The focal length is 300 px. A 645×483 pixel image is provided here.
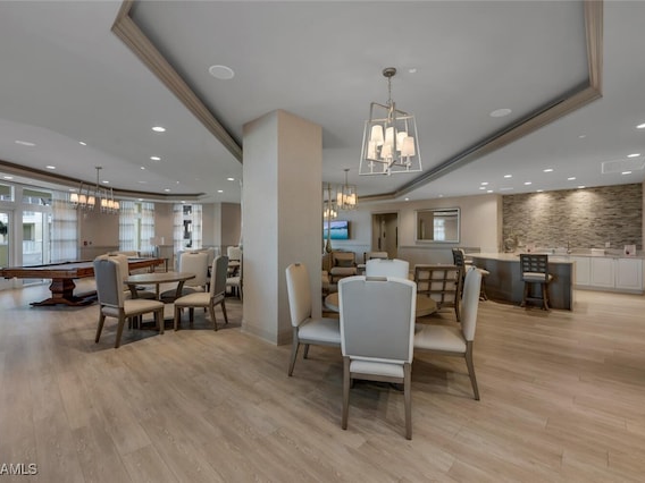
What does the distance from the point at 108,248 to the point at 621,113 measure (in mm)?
11864

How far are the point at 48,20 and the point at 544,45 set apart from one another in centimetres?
338

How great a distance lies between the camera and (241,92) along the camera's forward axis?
303 cm

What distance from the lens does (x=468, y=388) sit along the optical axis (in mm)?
2486

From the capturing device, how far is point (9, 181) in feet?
22.3

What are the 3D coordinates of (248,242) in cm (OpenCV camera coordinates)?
(-95, 1, 386)

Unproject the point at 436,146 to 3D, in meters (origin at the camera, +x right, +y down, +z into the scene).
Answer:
(1.84, -1.52, 4.86)

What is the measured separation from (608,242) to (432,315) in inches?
223

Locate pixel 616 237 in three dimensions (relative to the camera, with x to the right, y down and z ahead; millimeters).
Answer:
(6902, -91, 7110)

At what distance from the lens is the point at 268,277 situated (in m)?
3.55

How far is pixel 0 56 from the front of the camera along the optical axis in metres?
2.23

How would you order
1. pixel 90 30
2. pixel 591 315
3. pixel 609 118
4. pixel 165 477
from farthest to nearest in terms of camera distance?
pixel 591 315
pixel 609 118
pixel 90 30
pixel 165 477

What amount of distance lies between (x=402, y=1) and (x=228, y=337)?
11.9 feet

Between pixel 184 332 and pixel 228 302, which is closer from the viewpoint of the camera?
pixel 184 332

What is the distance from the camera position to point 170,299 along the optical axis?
4336 mm

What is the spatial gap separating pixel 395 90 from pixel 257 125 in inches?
66.2

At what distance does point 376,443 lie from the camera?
1.82 m

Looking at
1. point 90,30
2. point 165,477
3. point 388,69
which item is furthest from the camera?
point 388,69

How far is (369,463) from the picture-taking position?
166 centimetres

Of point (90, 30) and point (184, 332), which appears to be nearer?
point (90, 30)

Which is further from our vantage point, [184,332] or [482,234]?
[482,234]

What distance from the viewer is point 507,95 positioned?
122 inches

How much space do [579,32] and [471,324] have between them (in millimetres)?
2197
